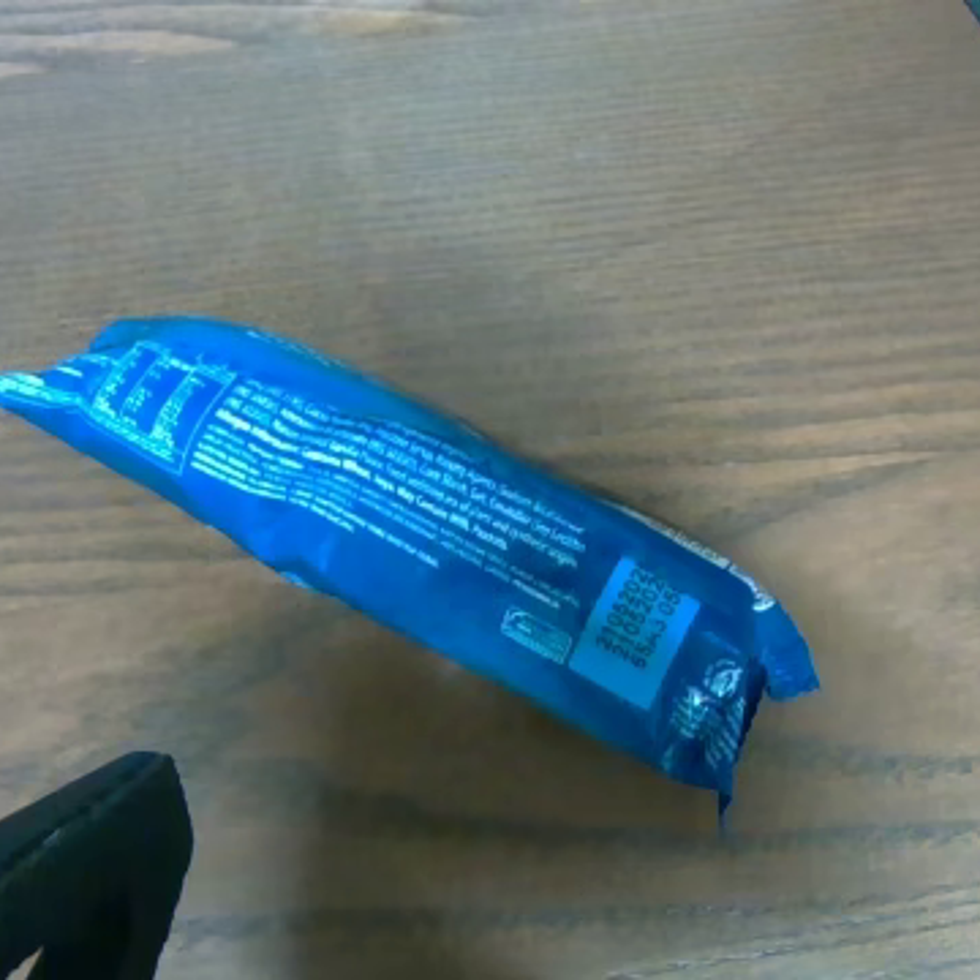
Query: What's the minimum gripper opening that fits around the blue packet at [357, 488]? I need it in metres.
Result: 0.043 metres
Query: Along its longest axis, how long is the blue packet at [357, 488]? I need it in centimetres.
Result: 15.5 centimetres
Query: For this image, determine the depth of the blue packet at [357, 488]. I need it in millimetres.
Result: 176 millimetres
